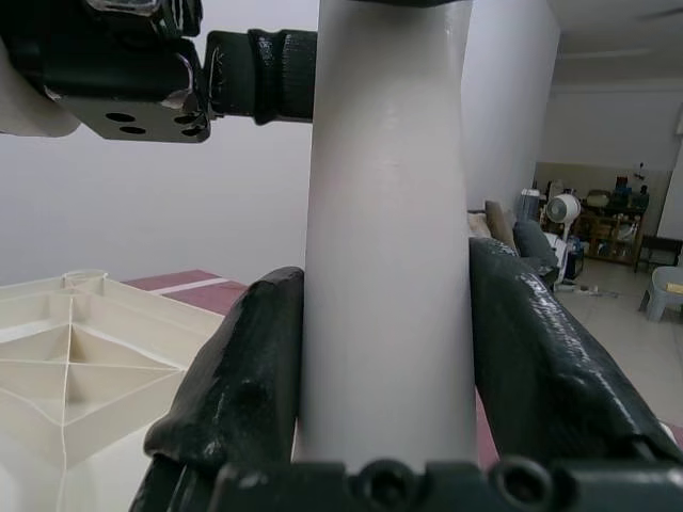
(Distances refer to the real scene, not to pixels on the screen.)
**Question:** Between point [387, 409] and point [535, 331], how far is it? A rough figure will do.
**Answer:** 3 cm

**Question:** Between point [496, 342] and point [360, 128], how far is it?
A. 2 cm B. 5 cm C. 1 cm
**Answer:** B

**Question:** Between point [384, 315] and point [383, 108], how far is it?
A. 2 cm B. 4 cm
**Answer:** B

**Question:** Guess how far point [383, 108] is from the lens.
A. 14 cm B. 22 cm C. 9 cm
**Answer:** C

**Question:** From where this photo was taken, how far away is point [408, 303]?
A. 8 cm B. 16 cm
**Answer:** A

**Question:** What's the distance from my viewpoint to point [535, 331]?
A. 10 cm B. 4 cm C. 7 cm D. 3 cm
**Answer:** C

